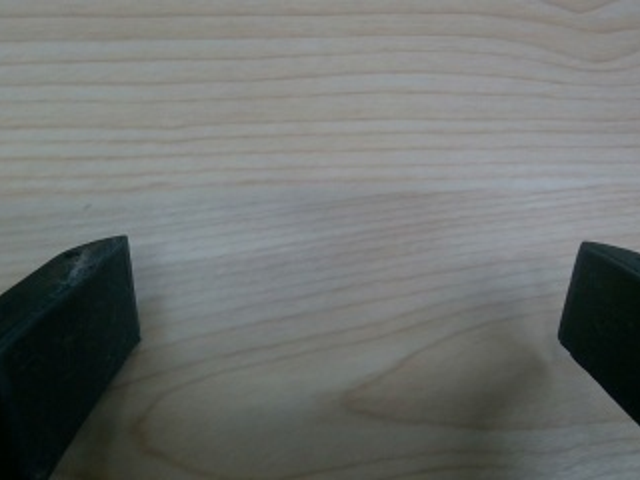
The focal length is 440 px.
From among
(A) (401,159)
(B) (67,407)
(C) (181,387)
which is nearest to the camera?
(B) (67,407)

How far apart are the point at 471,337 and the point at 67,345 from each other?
85 mm

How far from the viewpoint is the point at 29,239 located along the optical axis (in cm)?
10.5

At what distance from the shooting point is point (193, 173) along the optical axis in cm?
11.6

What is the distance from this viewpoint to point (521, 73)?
0.143 meters

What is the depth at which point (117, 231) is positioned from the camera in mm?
108

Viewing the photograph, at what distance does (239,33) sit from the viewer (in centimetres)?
13.9

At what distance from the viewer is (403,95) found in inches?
5.28

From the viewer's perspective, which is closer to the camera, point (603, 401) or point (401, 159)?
point (603, 401)

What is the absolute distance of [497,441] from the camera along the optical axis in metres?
0.095

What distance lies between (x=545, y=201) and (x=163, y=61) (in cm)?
12.0

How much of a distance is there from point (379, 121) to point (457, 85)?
0.031 metres

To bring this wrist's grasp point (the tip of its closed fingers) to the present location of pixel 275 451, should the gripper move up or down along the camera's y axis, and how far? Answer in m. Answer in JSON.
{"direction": "down", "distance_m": 0.037}

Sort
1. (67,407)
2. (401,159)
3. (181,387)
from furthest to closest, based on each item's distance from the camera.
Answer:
(401,159), (181,387), (67,407)

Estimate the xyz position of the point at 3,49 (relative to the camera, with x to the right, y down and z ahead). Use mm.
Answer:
(-97, -58, 129)

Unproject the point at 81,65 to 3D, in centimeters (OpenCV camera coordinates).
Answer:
(-7.2, -5.3, 12.9)

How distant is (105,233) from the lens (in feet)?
0.352

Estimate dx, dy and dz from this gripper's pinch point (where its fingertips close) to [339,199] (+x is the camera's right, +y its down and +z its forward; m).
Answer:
(-0.001, -0.019, 0.003)

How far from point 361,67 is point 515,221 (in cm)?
6.6

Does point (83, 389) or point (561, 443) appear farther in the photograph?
point (561, 443)

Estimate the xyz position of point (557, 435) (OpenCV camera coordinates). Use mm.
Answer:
(52, 43, 97)

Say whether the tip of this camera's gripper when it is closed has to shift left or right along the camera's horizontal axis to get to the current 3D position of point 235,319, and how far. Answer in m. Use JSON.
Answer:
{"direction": "left", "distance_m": 0.026}

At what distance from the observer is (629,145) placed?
0.134m

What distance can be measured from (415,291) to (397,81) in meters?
0.069

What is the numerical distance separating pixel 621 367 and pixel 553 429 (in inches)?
1.32

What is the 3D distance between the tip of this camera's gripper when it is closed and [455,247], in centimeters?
2.9

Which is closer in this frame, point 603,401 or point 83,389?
point 83,389
